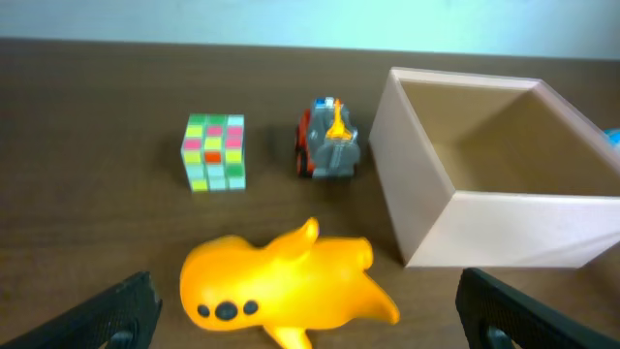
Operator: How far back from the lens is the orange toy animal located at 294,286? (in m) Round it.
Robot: The orange toy animal located at 294,286 sits about 0.20 m away.
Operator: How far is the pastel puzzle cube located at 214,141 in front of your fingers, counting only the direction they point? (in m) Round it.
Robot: 0.20 m more.
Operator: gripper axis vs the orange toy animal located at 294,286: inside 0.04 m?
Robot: nope
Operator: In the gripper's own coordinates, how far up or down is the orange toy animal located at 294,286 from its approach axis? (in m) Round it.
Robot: The up/down move of the end effector in its own frame that lines it up with the orange toy animal located at 294,286 is 0.08 m down.
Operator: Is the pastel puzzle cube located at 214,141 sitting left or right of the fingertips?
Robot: left
